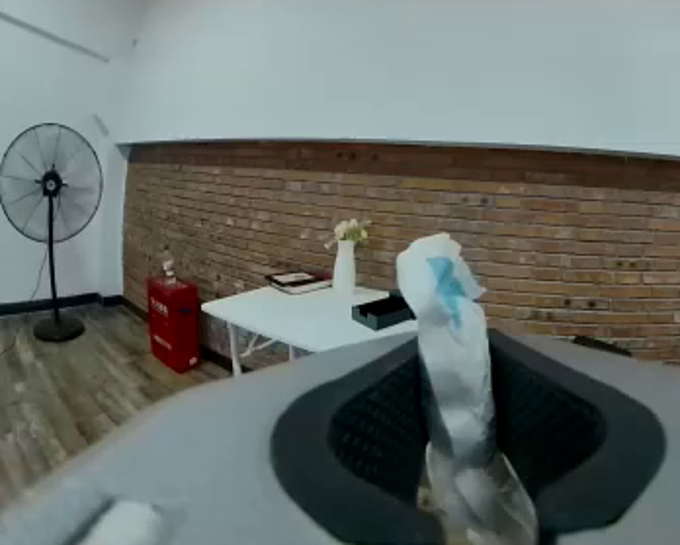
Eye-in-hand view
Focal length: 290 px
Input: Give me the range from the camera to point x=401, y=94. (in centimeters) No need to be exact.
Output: 108cm
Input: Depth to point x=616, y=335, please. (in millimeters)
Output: 920mm
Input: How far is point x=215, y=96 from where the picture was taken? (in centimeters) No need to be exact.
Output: 168cm
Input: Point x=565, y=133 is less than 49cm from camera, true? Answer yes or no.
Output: No
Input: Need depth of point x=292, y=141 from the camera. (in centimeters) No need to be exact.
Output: 158cm
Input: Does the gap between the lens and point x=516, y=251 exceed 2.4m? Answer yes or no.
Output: No
